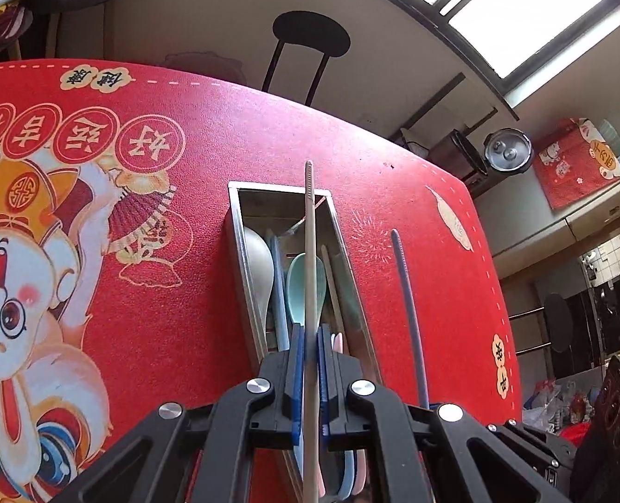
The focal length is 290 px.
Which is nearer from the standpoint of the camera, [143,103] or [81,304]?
[81,304]

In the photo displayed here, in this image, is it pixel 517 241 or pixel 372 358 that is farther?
pixel 517 241

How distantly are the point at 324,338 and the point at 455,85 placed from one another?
1.40m

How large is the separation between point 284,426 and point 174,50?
1.16 metres

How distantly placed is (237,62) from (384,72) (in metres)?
0.59

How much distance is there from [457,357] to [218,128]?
407 millimetres

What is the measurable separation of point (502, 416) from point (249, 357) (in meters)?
0.43

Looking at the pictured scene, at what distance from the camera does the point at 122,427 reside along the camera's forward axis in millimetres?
132

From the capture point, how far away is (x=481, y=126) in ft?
4.15

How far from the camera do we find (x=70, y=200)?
6.71 inches

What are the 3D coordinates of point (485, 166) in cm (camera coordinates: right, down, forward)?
(86.2, -42.3, 116.9)

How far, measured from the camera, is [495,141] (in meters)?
1.17

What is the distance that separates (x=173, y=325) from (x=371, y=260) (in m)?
0.21

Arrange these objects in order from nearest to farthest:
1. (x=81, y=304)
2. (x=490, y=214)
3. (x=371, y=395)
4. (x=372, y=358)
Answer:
(x=371, y=395), (x=81, y=304), (x=372, y=358), (x=490, y=214)

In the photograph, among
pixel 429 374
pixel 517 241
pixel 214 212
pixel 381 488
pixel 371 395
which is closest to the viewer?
pixel 381 488

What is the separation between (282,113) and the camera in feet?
1.13

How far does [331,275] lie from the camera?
9.61 inches

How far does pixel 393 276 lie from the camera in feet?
1.04

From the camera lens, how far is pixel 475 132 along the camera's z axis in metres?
1.31

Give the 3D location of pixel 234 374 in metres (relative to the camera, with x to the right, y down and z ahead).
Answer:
(-0.055, 0.089, 0.191)

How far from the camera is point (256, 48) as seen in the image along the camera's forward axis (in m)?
0.85

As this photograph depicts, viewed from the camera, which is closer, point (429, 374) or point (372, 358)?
point (372, 358)

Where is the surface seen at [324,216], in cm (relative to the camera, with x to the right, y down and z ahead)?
(1.3, -3.1, 25.4)
